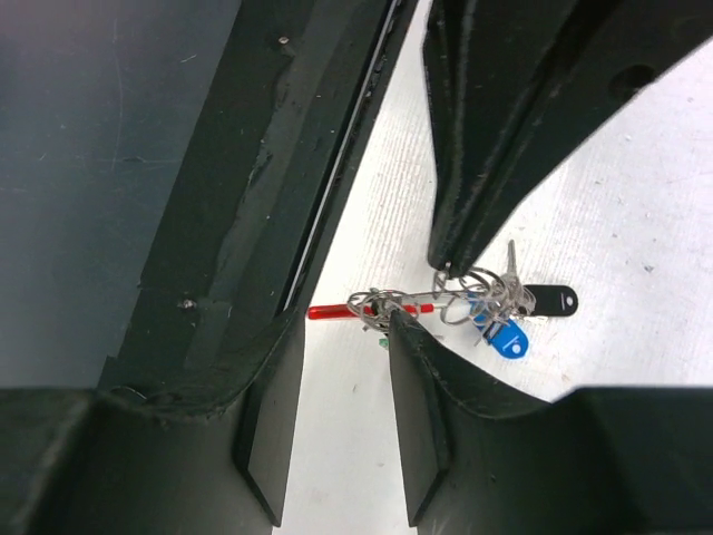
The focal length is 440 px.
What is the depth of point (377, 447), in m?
0.324
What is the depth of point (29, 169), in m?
0.432
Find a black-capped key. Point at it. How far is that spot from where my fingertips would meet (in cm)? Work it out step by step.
Where the fingertips would meet: pixel (345, 321), depth: about 14.9 cm
Black-capped key: pixel (552, 299), depth: about 30.3 cm
Forward = object depth - fingertip depth = 30.3 - 14.9 = 15.4 cm
Right of the fingertips: about 14.0 cm
Down from the fingertips: about 0.4 cm
Total distance = sqrt(forward^2 + right^2 + down^2) = sqrt(15.4^2 + 14.0^2 + 0.4^2) = 20.8 cm
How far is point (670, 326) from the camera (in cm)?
29.1
